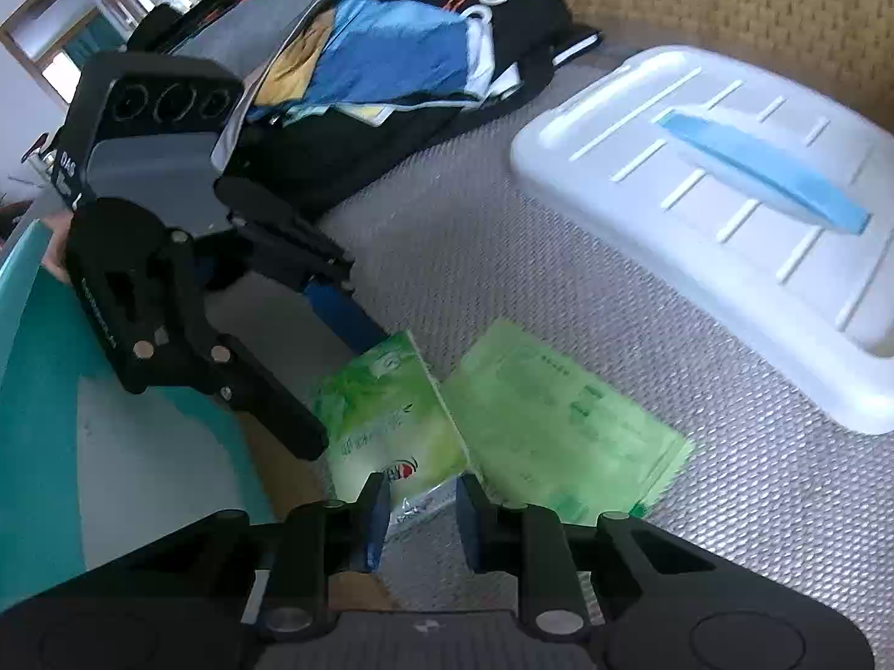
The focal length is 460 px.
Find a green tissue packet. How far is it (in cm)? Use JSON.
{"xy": [391, 416], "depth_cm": 18.0}
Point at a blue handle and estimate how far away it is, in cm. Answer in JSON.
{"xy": [766, 169], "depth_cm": 16.8}
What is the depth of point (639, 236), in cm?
18.4
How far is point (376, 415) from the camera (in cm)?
18.4
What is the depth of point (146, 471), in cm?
13.6
